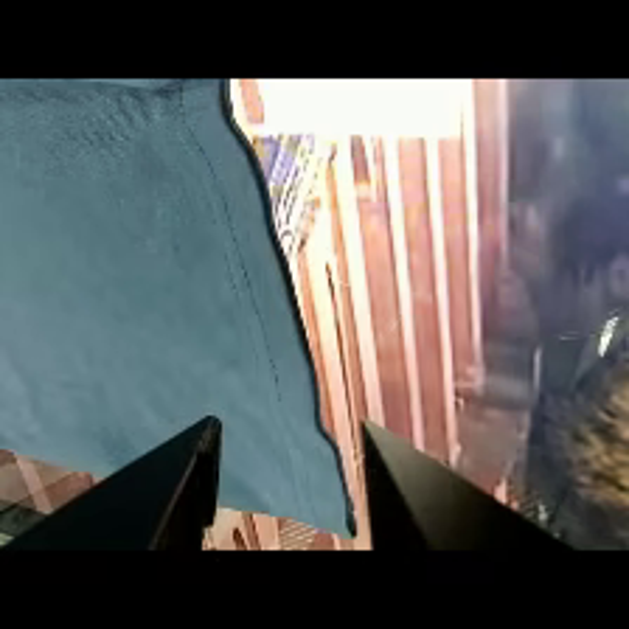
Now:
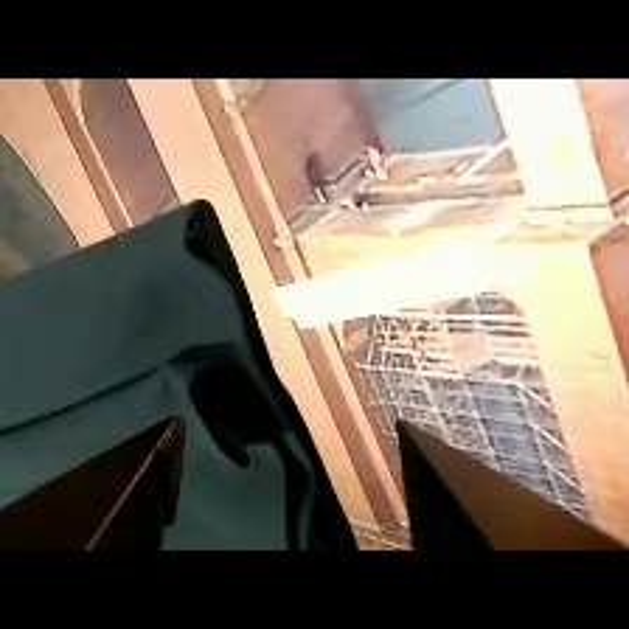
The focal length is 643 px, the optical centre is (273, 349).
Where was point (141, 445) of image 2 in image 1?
on the gripper
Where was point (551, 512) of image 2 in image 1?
on the gripper
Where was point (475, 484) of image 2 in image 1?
on the gripper
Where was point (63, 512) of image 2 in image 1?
on the gripper
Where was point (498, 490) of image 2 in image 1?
on the gripper
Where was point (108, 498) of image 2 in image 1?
on the gripper
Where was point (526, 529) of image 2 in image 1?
on the gripper
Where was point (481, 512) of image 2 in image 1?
on the gripper
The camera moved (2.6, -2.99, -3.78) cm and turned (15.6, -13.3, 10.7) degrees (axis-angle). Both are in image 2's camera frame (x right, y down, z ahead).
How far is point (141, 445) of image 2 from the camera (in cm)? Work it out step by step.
In image 1: it moves with the camera, so can't triangulate
Estimated depth ≈ 14.3 cm
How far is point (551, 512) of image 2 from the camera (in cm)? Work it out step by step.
In image 1: it moves with the camera, so can't triangulate
Estimated depth ≈ 11.3 cm
